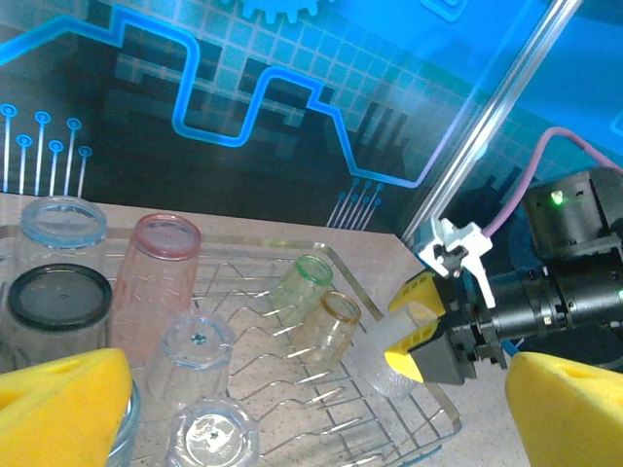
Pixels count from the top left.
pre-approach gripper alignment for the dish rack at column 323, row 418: 0.9 centimetres right, 33.0 centimetres down
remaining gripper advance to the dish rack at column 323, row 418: 23.4 centimetres
